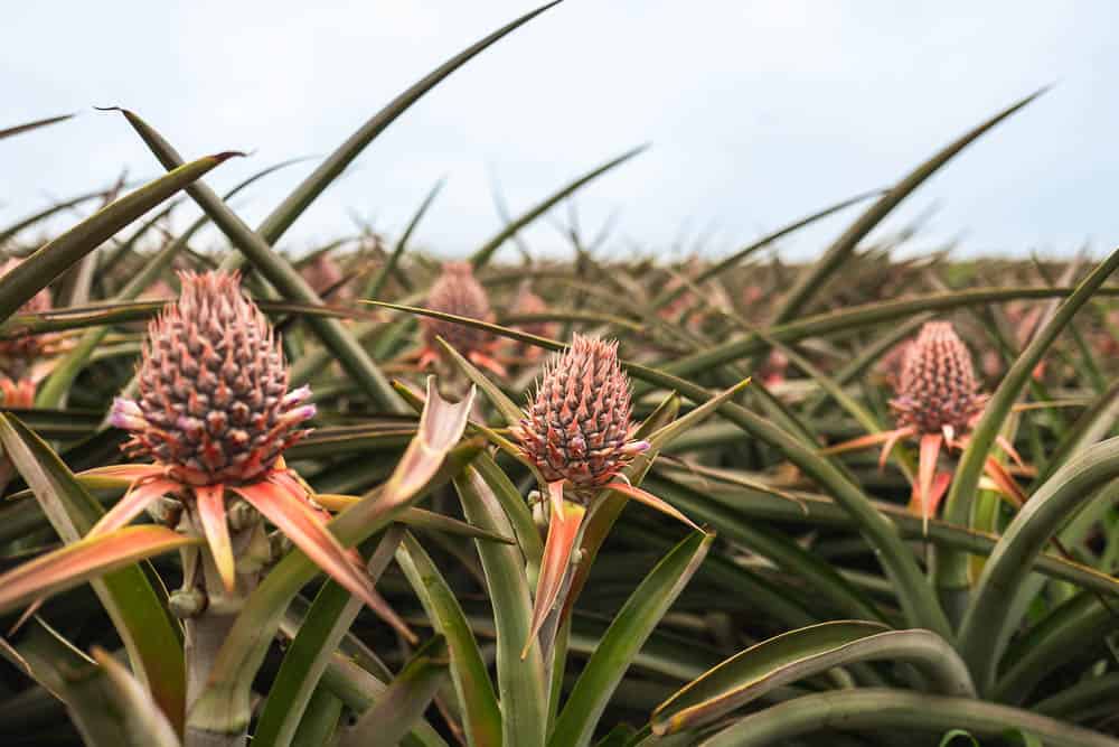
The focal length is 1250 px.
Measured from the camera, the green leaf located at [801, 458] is 81.7 centimetres away.
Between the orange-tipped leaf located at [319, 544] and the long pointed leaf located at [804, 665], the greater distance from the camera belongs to the long pointed leaf.
